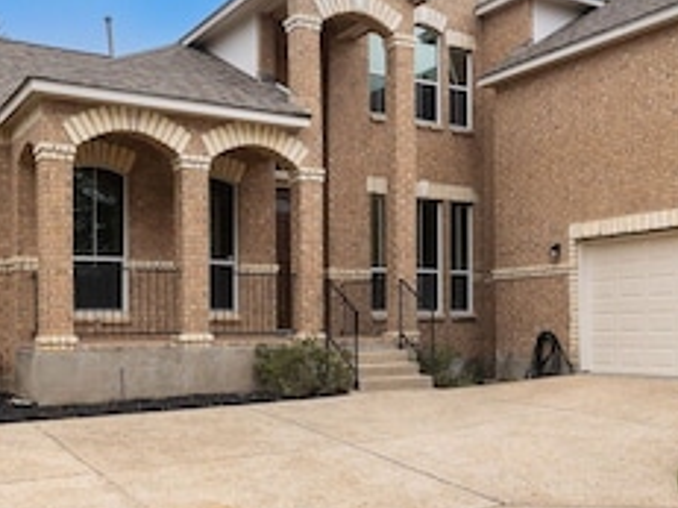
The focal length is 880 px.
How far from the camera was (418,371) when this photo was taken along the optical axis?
13.7 metres

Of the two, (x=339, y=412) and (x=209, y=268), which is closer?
(x=339, y=412)

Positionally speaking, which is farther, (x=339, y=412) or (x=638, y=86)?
(x=638, y=86)

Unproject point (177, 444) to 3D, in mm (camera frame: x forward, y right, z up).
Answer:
(8460, -1500, -1830)

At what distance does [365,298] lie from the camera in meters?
15.7

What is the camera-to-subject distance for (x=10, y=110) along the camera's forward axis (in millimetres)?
13074

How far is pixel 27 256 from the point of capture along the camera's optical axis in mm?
13287

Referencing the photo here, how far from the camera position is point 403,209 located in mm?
14955

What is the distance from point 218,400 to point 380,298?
15.7 ft

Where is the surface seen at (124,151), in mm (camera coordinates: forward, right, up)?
(13939, -3151, 1486)

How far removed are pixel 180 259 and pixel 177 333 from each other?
1421 mm

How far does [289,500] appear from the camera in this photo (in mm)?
6302

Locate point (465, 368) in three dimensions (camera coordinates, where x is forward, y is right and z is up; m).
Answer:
(16.25, 2.39, -2.17)

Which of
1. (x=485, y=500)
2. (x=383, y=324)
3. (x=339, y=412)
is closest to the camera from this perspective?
(x=485, y=500)

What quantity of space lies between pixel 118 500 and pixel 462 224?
464 inches

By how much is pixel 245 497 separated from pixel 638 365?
9075 mm

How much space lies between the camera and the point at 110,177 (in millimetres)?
14075

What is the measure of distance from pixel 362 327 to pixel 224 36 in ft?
19.0

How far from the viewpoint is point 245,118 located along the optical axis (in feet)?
43.5

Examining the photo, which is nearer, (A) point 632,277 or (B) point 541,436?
(B) point 541,436

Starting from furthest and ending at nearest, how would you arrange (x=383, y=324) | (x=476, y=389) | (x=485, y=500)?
(x=383, y=324), (x=476, y=389), (x=485, y=500)

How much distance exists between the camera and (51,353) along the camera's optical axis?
11.8 metres

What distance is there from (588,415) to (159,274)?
7.32 m
